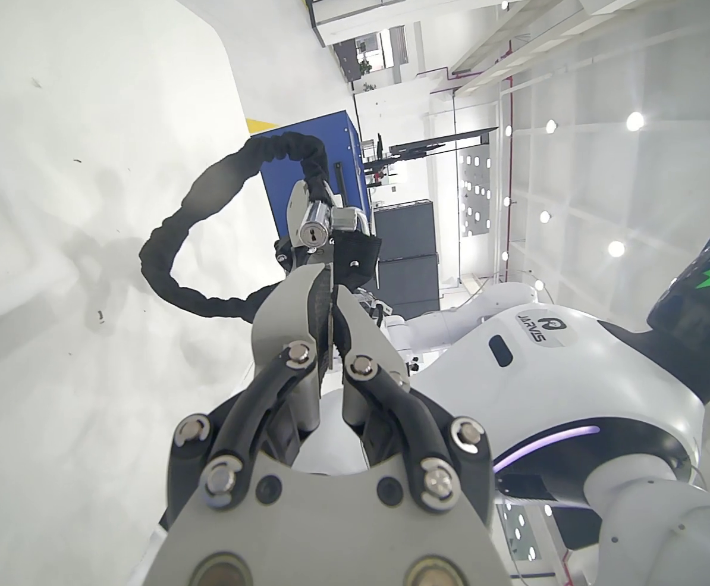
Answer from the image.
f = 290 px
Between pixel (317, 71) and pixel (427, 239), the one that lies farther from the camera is pixel (317, 71).
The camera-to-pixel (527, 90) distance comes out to 5.75 metres.
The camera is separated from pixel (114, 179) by 0.27 metres.
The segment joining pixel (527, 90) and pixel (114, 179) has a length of 7.77 metres.
